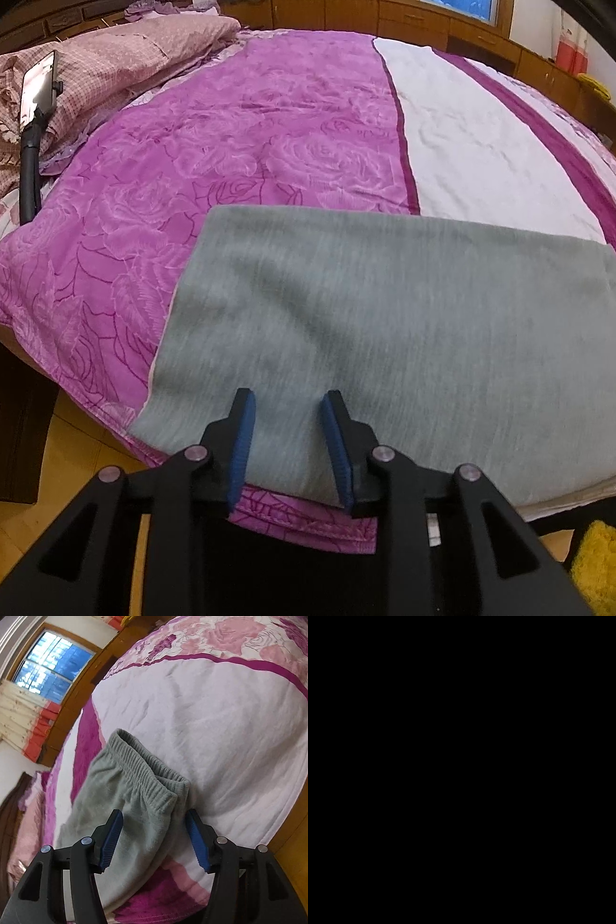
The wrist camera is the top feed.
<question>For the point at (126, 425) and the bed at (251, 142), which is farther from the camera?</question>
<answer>the bed at (251, 142)</answer>
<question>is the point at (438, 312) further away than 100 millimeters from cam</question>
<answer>yes</answer>
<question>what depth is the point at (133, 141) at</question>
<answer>24.7 centimeters</answer>
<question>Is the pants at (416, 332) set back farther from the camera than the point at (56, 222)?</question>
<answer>no</answer>
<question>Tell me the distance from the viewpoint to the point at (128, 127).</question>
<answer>26.9 centimeters</answer>
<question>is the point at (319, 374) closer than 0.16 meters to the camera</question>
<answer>yes</answer>
